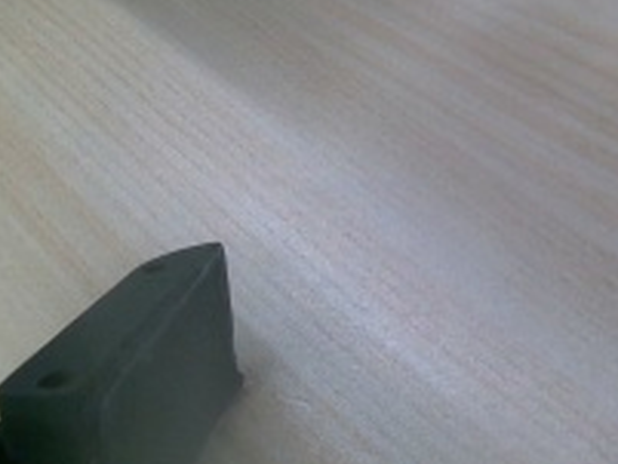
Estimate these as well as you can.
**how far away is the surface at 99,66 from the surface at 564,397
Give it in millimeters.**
around 111 millimeters

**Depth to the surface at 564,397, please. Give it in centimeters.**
around 9.5 centimeters

